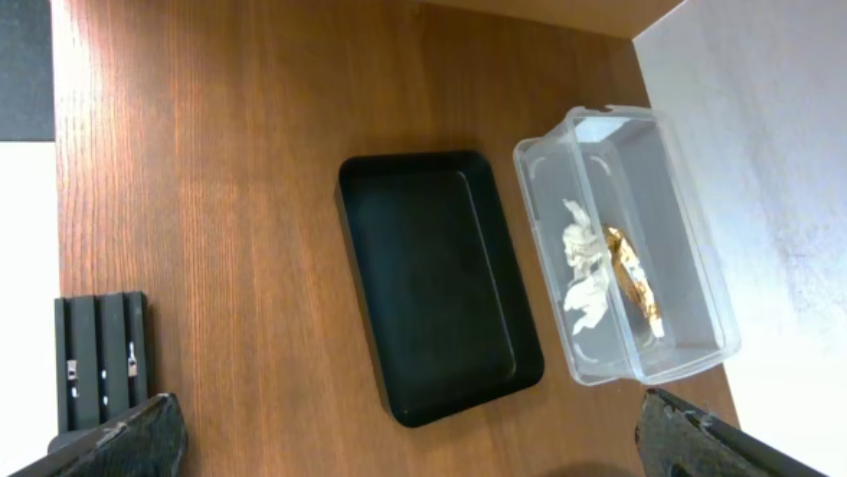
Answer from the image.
camera-to-black tray at column 451, row 332 distance:
20.1 inches
left/right shift for the black tray at column 451, row 332:
1.5 inches right
